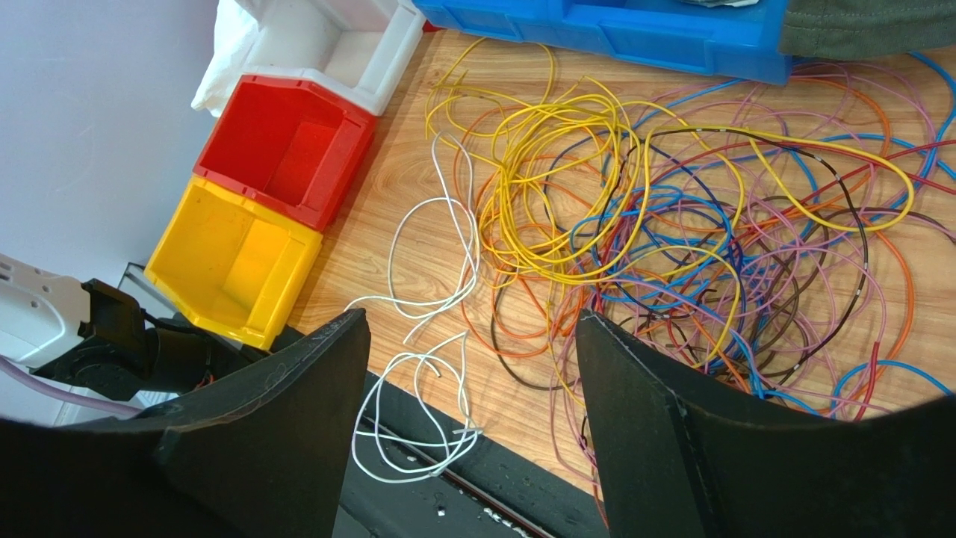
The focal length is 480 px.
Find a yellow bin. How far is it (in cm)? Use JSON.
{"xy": [234, 256], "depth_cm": 55.8}
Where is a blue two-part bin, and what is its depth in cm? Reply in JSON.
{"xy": [672, 34], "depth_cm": 28.1}
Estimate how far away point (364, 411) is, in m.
0.397
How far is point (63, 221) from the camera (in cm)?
65.3
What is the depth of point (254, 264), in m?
0.539
